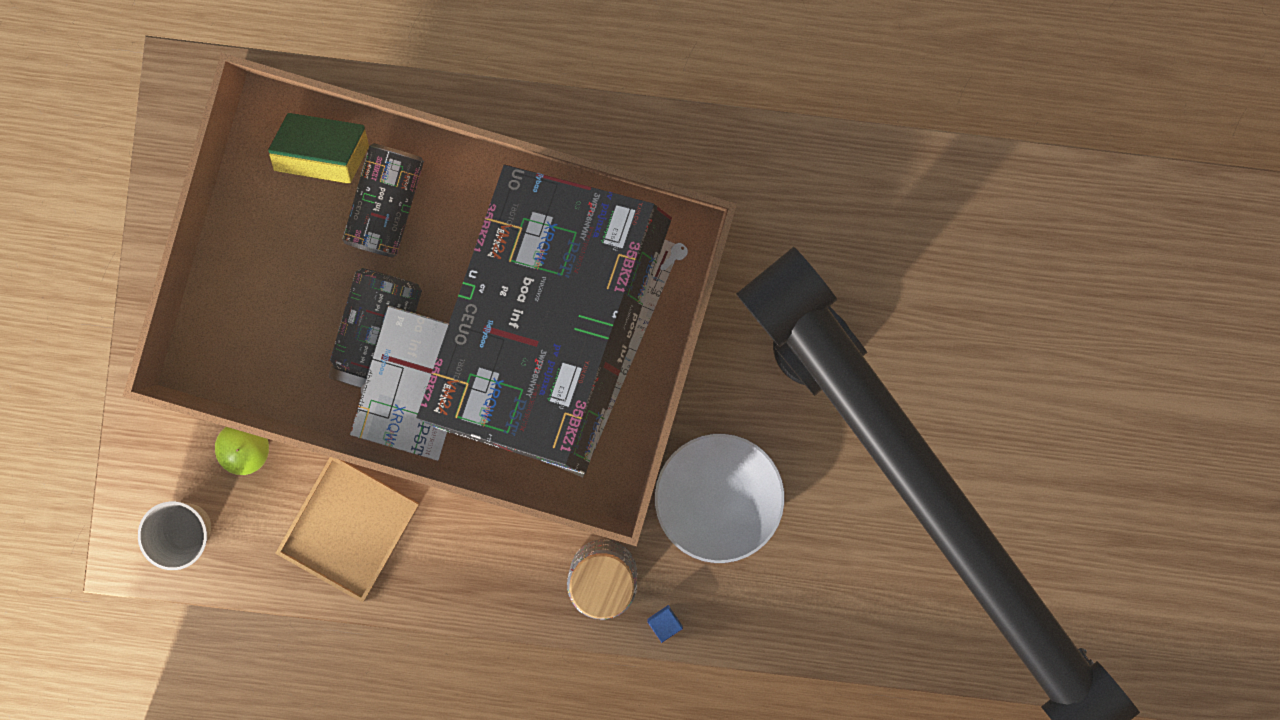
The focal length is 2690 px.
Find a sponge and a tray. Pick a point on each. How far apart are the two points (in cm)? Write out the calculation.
Sponge: pixel (318, 147), depth ≈ 310.2 cm
Tray: pixel (347, 528), depth ≈ 319.0 cm
Offset in the image plane ≈ 44.5 cm
Depth offset = 319.0 - 310.2 = 8.8 cm
Distance = √(offset in the image plane² + depth offset²) = √(44.5² + 8.8²) = 45.4 cm
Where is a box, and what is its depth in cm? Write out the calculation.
Position in the image: (545, 317)
Edge pixels: (500, 447), (588, 186)
Apparent size = √((588 - 500)² + (447 - 186)²) = 275 px
Physical size ≈ 30.3 cm
Distance = focal length · physical size / apparent size = 2690 · 30.3 / 275 = 296.4 cm
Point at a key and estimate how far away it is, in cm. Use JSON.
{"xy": [675, 255], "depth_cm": 317.4}
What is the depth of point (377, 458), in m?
3.077
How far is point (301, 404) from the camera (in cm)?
318.4
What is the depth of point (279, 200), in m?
3.176
